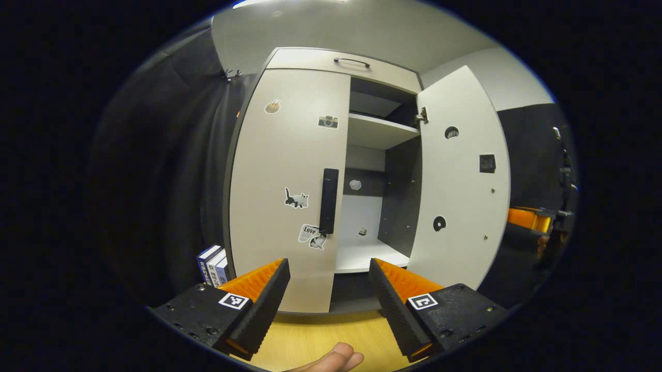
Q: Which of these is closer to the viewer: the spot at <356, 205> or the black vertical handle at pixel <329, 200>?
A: black vertical handle at pixel <329, 200>
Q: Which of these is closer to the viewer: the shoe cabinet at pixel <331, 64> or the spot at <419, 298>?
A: spot at <419, 298>
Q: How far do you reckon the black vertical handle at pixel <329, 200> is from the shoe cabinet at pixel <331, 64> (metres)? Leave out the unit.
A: 0.434
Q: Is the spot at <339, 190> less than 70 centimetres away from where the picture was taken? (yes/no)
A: yes
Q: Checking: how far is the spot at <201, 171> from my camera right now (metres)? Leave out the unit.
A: 0.642
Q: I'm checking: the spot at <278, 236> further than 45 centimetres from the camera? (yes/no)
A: no
